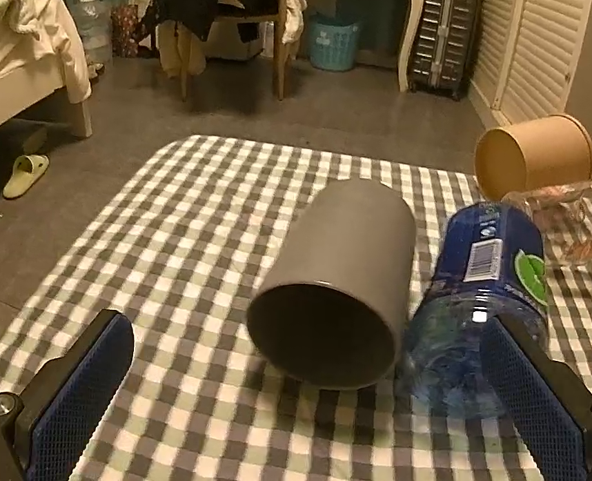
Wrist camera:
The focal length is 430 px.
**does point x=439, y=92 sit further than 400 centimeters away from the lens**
no

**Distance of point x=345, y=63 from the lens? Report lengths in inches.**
91.6

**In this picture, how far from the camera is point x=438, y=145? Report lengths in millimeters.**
1680

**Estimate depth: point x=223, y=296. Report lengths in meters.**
0.247

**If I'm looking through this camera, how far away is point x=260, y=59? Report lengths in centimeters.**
231.2

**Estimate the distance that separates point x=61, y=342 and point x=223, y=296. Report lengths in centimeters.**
9.8

